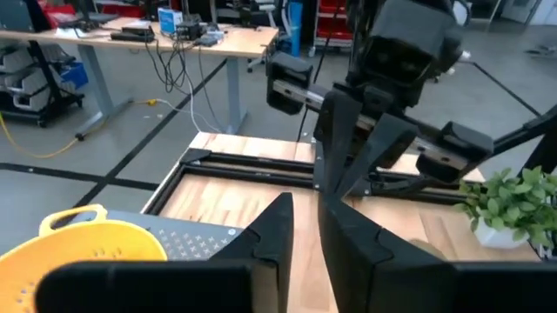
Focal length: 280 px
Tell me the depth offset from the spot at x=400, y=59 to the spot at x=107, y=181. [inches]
Measured from the camera, the spot at x=107, y=181 sits behind the spot at x=400, y=59 by 65.4 inches.

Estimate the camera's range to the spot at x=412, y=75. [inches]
The camera sees the spot at x=412, y=75 at a depth of 8.0 inches.

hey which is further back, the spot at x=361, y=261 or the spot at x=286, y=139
Comparing the spot at x=286, y=139 and the spot at x=361, y=261, the more distant object is the spot at x=286, y=139.

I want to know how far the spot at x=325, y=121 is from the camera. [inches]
In camera coordinates, the spot at x=325, y=121 has a depth of 9.0 inches.

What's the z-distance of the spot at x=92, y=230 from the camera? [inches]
Relative to the camera, the spot at x=92, y=230 sits at a depth of 10.2 inches.

